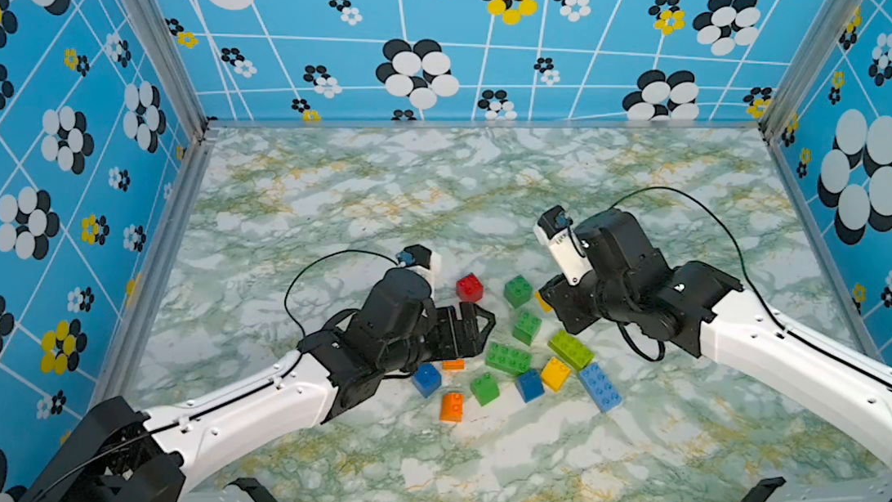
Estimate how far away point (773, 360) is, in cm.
50.5
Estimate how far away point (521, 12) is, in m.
1.079
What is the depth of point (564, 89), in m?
1.210
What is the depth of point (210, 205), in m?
1.105
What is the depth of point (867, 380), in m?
0.465
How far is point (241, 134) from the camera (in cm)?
121.6
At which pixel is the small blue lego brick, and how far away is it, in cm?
(530, 387), 88.3 cm
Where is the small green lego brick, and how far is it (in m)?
(485, 387), 0.872 m
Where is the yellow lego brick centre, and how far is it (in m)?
(555, 374), 0.882 m
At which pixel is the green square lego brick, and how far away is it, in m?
(518, 289), 0.954 m
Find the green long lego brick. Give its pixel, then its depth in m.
(503, 357), 0.901 m
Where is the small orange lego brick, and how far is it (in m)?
(452, 409), 0.846 m
